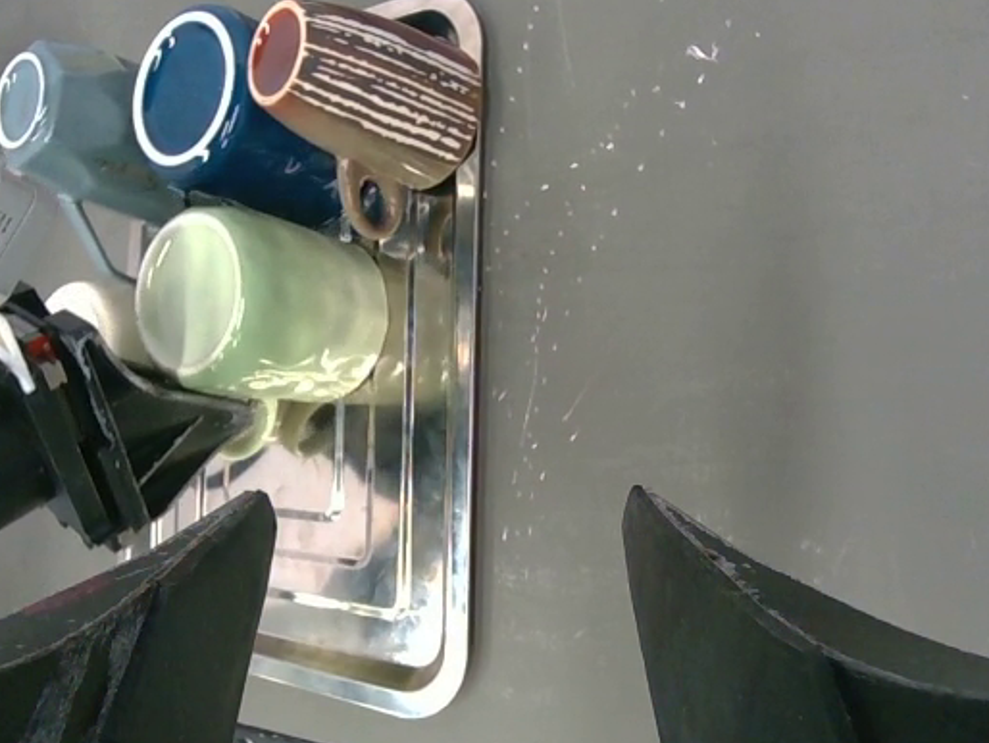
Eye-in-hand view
Can you tell me the distance from the gripper's fingers to the tray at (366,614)? -> 25.0 centimeters
How far does the hand have to reach forward to get level with the mug at (380,91)? -> 21.3 centimeters
Would the tool's pointing direction hit within 5 centimeters of the mug at (380,91)? Answer yes or no. -> Yes
